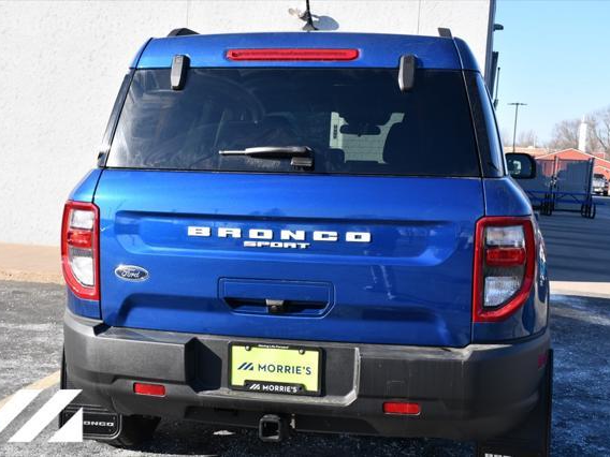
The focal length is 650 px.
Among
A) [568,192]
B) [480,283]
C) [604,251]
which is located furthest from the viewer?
[568,192]

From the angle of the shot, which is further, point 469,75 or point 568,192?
point 568,192

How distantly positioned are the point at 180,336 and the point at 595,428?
2.88 meters

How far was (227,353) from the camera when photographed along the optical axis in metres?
2.56

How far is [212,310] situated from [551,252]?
41.8 feet

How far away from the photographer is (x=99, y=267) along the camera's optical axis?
2676 mm

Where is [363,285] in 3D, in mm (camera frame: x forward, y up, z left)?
(2479, -218, -222)

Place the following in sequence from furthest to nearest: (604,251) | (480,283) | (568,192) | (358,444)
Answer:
(568,192), (604,251), (358,444), (480,283)

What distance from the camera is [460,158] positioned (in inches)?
101

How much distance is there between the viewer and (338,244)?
249 cm

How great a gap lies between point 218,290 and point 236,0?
7.45 m

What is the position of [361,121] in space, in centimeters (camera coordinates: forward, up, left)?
(274, 45, -24)

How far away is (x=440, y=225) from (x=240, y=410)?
1081 mm

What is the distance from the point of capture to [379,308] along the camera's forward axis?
97.9 inches

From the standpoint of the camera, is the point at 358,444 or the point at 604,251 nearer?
the point at 358,444

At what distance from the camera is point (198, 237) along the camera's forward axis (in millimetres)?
2593

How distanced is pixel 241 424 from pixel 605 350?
4.61 meters

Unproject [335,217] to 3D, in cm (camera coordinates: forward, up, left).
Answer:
(248, 4, -12)

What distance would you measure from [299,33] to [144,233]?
112 centimetres

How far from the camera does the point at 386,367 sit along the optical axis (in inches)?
96.0

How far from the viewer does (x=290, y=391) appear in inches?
99.6

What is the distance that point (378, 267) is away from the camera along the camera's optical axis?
97.1 inches

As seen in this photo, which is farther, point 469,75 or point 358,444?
point 358,444
